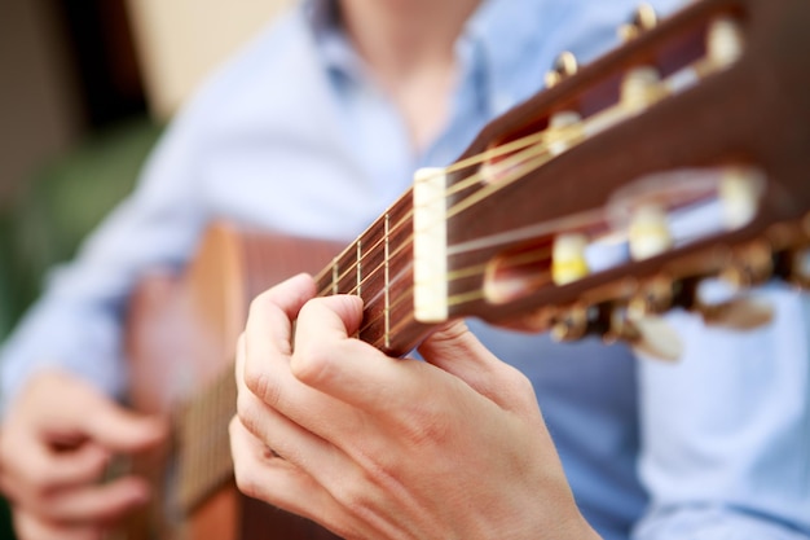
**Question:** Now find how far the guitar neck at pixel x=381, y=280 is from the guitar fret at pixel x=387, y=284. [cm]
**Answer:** 1.0 cm

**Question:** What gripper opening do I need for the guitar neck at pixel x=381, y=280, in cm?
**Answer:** 5.2 cm

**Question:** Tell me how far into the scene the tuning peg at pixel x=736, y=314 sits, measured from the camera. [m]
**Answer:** 0.467 m

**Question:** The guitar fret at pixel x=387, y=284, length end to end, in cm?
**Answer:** 5.1 cm

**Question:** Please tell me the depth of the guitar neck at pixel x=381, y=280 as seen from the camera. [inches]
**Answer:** 23.1 in

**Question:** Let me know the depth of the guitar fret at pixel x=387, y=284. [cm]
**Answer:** 57.7 cm

